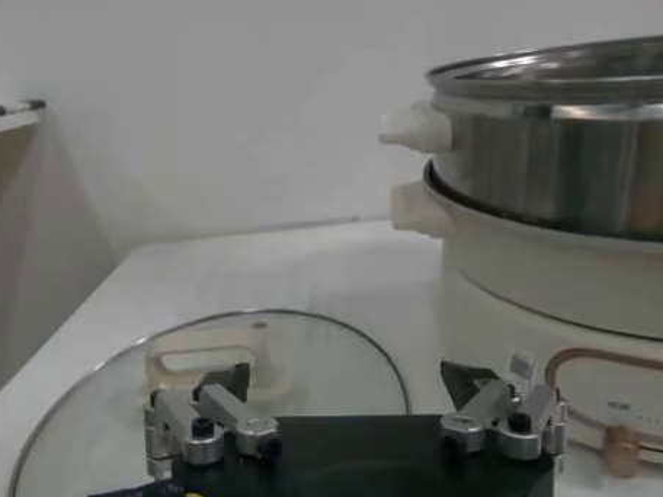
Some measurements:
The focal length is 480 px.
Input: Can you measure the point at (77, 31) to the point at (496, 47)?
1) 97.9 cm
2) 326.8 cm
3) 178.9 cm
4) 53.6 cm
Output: 4
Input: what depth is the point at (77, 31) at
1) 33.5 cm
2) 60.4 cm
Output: 2
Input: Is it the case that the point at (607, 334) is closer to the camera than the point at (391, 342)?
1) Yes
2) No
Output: 1
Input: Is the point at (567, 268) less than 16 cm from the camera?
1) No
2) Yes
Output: 1
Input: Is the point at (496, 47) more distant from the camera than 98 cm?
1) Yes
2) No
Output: 2
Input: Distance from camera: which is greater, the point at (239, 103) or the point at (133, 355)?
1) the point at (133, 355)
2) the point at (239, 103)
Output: 2
